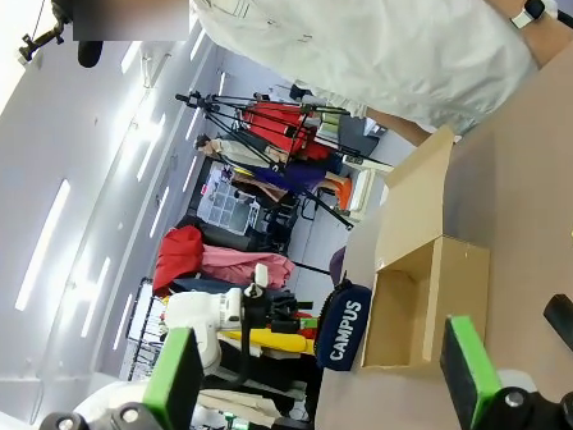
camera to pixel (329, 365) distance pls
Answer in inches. About 41.6 inches.
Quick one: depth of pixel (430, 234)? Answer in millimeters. About 659 millimeters.
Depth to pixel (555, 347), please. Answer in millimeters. About 443 millimeters.
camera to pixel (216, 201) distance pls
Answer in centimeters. About 572.2 centimeters.
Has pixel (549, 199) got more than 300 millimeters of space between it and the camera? Yes.
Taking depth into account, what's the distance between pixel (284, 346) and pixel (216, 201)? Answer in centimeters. About 377.7 centimeters.
